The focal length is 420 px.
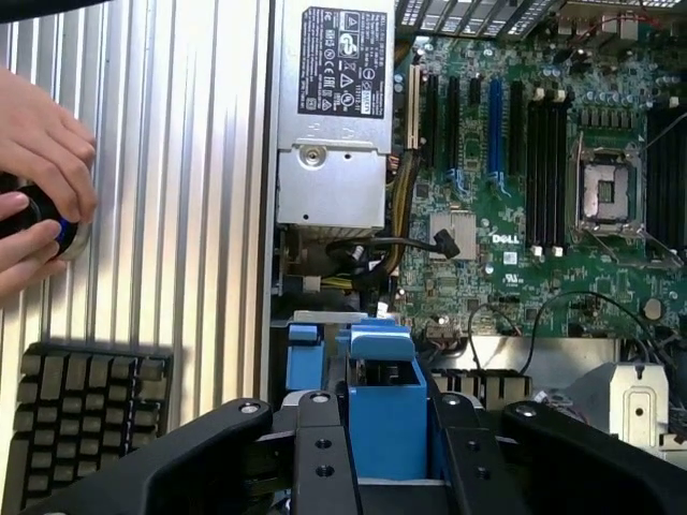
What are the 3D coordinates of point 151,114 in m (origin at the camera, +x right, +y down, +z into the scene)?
(-0.184, -0.142, 0.403)

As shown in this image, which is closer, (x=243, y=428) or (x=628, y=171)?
(x=243, y=428)

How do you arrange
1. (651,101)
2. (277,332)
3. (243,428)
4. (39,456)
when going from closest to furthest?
(243,428) → (277,332) → (39,456) → (651,101)

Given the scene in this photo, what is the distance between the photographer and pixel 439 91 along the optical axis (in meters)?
0.402

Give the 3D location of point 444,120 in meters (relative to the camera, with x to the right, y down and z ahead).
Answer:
(0.097, -0.135, 0.401)

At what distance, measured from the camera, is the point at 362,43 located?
9.79 inches

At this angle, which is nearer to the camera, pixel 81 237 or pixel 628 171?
pixel 81 237

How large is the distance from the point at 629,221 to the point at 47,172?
0.527 meters

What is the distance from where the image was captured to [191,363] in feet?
1.327

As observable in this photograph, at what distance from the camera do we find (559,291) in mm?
410

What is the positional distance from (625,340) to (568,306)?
0.075m

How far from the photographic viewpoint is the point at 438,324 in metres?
0.399

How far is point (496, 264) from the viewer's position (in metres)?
0.406

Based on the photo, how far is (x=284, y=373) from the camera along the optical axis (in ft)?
0.858

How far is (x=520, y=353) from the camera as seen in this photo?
1.365ft

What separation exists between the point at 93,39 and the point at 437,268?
0.396m

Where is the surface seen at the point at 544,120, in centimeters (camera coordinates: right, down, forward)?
(19.6, -13.8, 40.8)

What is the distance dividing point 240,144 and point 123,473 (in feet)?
1.216

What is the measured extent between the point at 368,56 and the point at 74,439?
0.388 metres

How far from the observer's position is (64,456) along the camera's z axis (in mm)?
361

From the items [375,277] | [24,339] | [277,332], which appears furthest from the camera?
[24,339]

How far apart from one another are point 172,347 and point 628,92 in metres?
0.515

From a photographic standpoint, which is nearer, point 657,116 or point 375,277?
point 375,277
